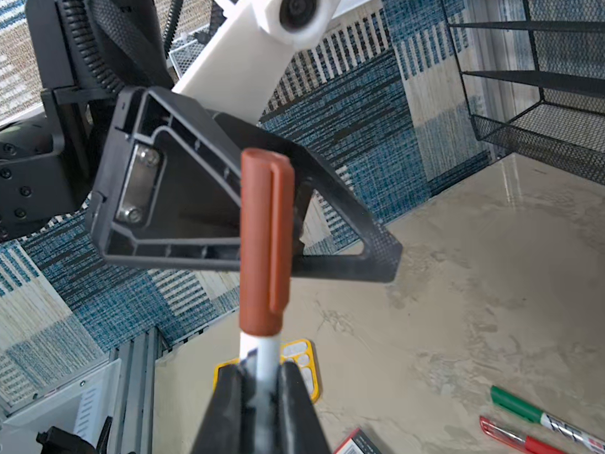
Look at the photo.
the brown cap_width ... 1.1 cm
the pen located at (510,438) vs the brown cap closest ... The brown cap
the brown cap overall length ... 4.0 cm
